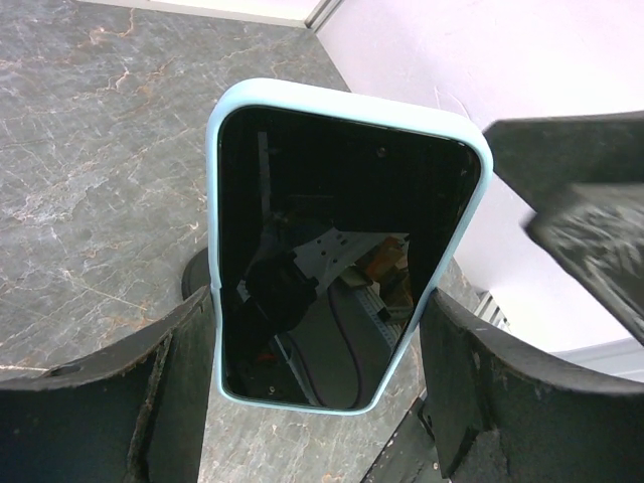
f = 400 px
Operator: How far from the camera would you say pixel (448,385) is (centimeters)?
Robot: 11.0 cm
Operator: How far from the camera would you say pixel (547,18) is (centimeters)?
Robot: 65.5 cm
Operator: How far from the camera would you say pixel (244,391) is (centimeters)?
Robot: 16.9 cm
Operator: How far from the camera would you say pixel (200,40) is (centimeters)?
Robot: 61.6 cm
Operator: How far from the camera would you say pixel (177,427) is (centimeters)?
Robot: 9.7 cm
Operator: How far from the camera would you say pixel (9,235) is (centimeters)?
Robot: 34.9 cm
